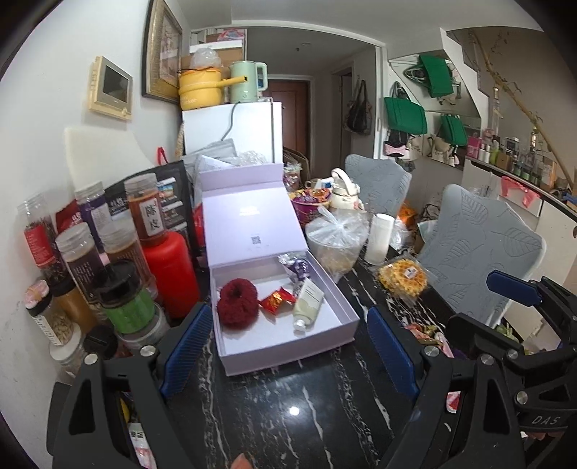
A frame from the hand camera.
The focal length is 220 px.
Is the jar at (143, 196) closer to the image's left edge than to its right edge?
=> yes
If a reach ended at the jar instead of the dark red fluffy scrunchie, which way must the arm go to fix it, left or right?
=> right
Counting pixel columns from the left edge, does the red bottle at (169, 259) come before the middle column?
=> yes
